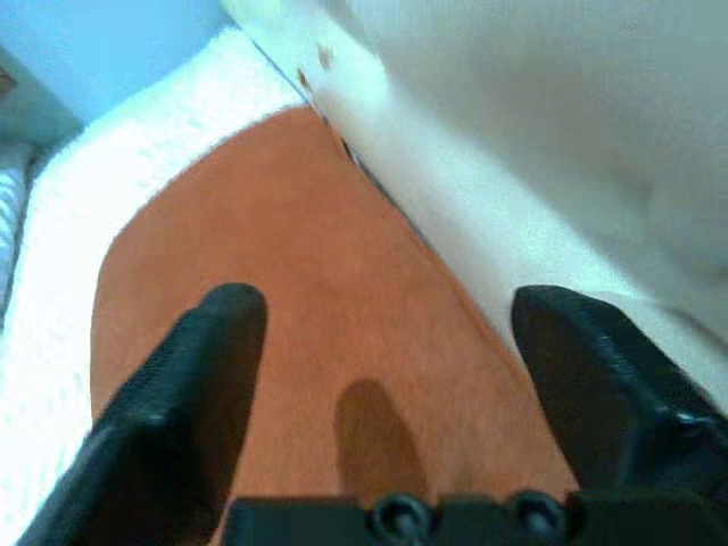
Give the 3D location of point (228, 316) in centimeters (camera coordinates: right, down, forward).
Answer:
(-2.4, 0.9, 8.2)

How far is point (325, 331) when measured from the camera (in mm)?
186

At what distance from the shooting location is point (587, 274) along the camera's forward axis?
116mm

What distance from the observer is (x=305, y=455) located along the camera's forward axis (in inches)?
6.03

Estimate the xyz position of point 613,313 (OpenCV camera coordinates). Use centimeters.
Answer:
(4.4, 0.8, 8.0)

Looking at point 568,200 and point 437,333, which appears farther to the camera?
point 437,333

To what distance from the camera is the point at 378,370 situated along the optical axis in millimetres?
168

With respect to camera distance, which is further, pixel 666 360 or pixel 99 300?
pixel 99 300

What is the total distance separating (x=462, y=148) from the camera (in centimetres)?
14.3

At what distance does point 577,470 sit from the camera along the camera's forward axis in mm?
82

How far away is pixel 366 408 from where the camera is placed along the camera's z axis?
0.159m

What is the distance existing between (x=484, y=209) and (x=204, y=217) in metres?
0.201

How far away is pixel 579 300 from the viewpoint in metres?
0.087

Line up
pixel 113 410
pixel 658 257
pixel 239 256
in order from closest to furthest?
pixel 113 410
pixel 658 257
pixel 239 256

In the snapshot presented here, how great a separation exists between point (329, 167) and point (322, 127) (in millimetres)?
48

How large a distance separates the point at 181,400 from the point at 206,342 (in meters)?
0.012

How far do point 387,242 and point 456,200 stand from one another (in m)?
0.066

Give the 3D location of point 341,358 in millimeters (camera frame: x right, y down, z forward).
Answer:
(-8, 34, 174)

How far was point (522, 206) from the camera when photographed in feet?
0.422

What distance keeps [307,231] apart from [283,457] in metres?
0.119

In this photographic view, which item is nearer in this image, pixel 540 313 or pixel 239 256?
pixel 540 313

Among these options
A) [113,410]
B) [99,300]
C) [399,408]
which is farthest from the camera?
[99,300]

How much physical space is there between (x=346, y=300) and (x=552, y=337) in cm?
11.6
